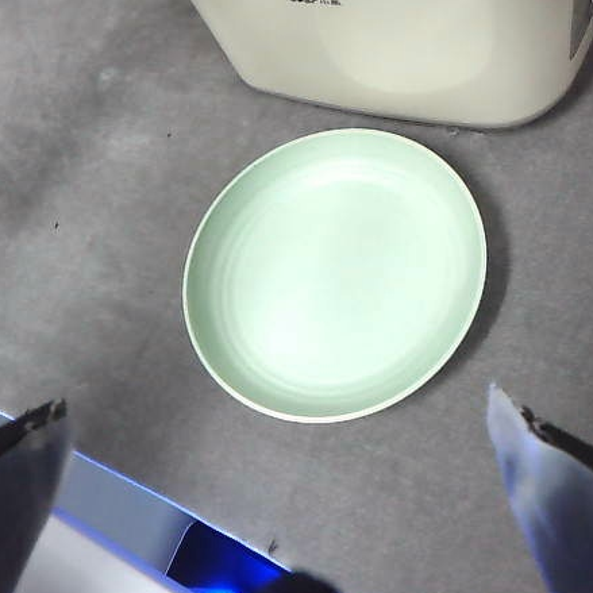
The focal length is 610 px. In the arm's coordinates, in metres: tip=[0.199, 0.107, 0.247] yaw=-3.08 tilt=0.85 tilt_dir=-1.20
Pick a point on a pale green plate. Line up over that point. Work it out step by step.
Pale green plate: at (334, 278)
Where the gripper would land: (419, 514)
Offset right in the image: about -0.043 m
Offset up in the image: about 0.146 m
Image right, in the arm's axes = (cos(yaw), sin(yaw)) = (cos(-3.08), sin(-3.08)) = (-0.998, -0.062)
Image up, in the arm's axes = (-sin(yaw), cos(yaw)) = (0.062, -0.998)
Move = offset right * image right + offset up * image up = -0.043 * (-0.998, -0.062) + 0.146 * (0.062, -0.998) = (0.052, -0.143) m
Target = tip + move = (0.199, 0.107) + (0.052, -0.143) = (0.251, -0.036) m
Length of the move = sqrt(0.052^2 + (-0.143)^2) = 0.152 m
Already lined up (within 0.02 m)? 0.152 >= 0.02, so no
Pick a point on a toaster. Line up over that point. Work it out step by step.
Toaster: at (474, 50)
Where the gripper would land: (419, 514)
Offset right in the image: about 0.058 m
Offset up in the image: about 0.220 m
Image right, in the arm's axes = (cos(yaw), sin(yaw)) = (cos(-3.08), sin(-3.08)) = (-0.998, -0.062)
Image up, in the arm's axes = (-sin(yaw), cos(yaw)) = (0.062, -0.998)
Move = offset right * image right + offset up * image up = 0.058 * (-0.998, -0.062) + 0.220 * (0.062, -0.998) = (-0.044, -0.223) m
Target = tip + move = (0.199, 0.107) + (-0.044, -0.223) = (0.155, -0.116) m
Length of the move = sqrt((-0.044)^2 + (-0.223)^2) = 0.227 m
Already lined up (within 0.02 m)? 0.227 >= 0.02, so no
